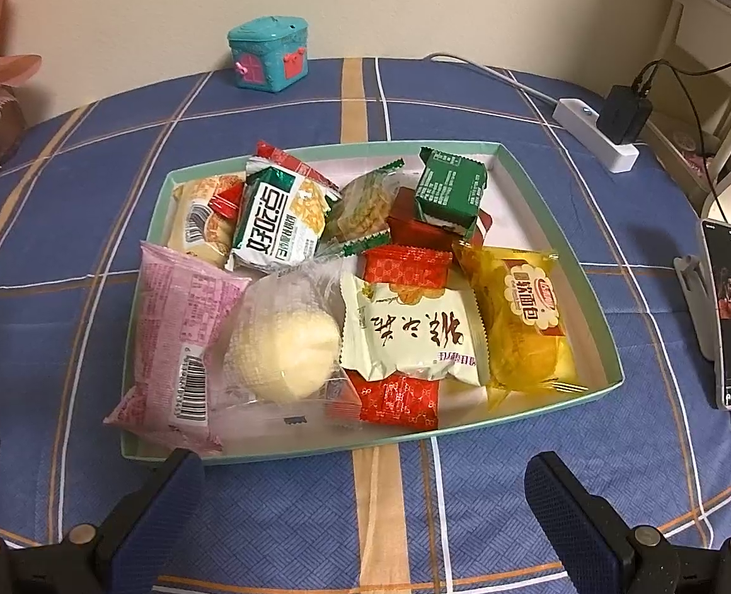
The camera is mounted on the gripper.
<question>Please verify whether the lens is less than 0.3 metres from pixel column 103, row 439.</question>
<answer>yep</answer>
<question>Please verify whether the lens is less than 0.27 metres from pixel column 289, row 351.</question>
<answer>yep</answer>
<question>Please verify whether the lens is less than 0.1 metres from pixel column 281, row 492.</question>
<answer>nope</answer>
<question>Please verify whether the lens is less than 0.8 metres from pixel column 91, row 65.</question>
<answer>yep</answer>
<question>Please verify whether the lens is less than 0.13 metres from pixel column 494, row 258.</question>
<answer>nope</answer>
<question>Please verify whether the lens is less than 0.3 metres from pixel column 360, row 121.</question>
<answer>nope</answer>
